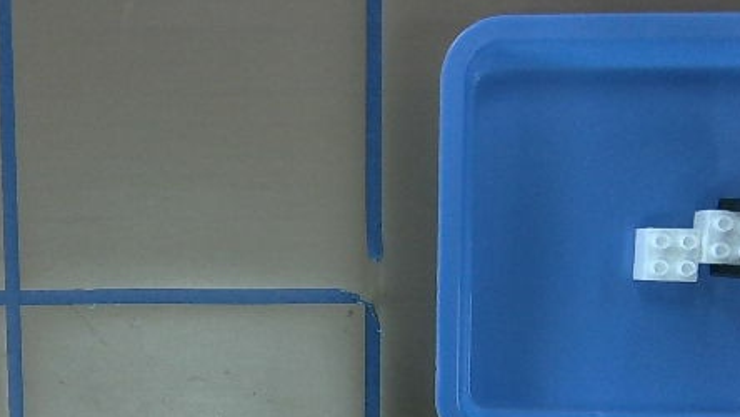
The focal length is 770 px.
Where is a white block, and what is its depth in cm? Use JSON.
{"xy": [665, 251], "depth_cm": 47.3}
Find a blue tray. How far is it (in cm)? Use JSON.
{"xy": [599, 125], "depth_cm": 48.9}
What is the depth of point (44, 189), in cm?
51.5
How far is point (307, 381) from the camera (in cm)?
51.4
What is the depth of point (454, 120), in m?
0.46
